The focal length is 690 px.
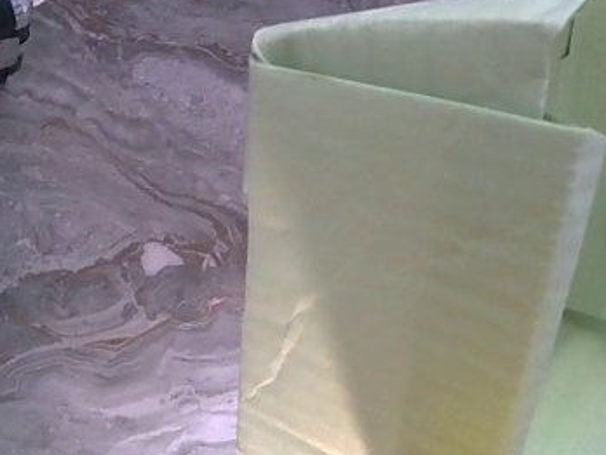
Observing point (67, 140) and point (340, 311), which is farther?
point (67, 140)

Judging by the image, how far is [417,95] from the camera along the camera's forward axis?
2.87 inches

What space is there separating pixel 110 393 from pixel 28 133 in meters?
0.14

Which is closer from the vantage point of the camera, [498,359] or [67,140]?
[498,359]

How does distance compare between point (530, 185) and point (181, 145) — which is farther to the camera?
point (181, 145)

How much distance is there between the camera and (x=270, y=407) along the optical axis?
9.8 cm

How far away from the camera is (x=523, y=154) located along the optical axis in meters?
0.07

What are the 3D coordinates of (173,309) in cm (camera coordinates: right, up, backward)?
(-6.6, -4.2, -34.9)

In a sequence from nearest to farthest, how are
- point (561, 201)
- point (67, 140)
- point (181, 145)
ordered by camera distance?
point (561, 201) → point (67, 140) → point (181, 145)

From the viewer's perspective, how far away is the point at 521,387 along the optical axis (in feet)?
0.25

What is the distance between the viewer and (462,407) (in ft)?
0.26

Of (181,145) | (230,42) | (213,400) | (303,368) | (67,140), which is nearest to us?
(303,368)

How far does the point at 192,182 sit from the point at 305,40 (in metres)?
0.31

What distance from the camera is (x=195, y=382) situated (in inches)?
13.24

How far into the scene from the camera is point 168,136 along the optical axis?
395mm

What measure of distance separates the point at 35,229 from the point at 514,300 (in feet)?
1.00

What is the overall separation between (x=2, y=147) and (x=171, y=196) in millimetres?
88

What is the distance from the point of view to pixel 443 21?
7.2 centimetres

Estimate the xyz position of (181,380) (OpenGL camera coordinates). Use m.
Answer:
(-0.059, -0.075, -0.334)

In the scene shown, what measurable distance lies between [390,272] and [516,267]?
15 millimetres

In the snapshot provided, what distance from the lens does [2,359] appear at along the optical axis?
30.2cm

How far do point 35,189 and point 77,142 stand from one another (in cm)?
3.7

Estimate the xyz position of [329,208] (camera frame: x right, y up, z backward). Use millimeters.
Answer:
(3, 2, -84)
